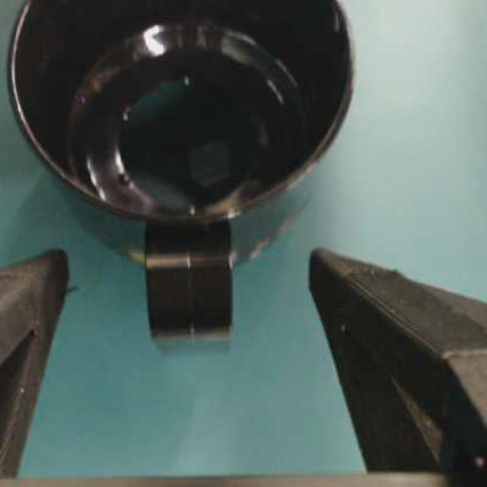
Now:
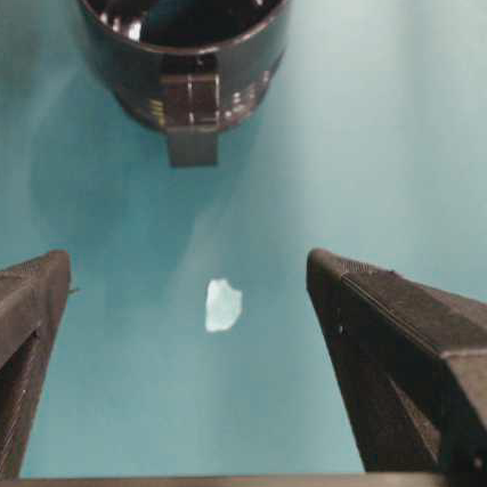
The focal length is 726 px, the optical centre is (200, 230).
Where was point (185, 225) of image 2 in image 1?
[184, 398]
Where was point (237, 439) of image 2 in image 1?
out of view
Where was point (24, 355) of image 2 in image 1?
on the gripper
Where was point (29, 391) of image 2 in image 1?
on the gripper
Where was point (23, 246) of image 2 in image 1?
out of view
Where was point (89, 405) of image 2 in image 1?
out of view
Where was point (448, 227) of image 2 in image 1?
out of view
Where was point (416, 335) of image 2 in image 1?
on the gripper
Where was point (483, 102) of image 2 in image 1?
out of view
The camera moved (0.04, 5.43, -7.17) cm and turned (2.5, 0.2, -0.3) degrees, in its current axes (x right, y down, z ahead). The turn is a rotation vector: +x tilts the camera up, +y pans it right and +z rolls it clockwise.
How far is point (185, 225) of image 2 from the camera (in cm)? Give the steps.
Match in image 1: (184, 398)
Lens distortion: small
Corrected for the turn = (184, 398) rotated by (-2.5, -0.2, 0.3) degrees = (180, 432)
Parallax in y = 432 − 225 = 207 px
Pixels from centre = 432 − 230 = 202 px
Depth = (focal length × move down − pixels from centre × move ahead) / parallax = (726 × 5.43 − 202 × (-7.17)) / 207 = (3942.18 − (-1448.34)) / 207 = 5390.52 / 207 = 26.0 cm
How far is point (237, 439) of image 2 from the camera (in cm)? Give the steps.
Match in image 1: out of view, so can't triangulate
Estimated depth ≈ 23.7 cm
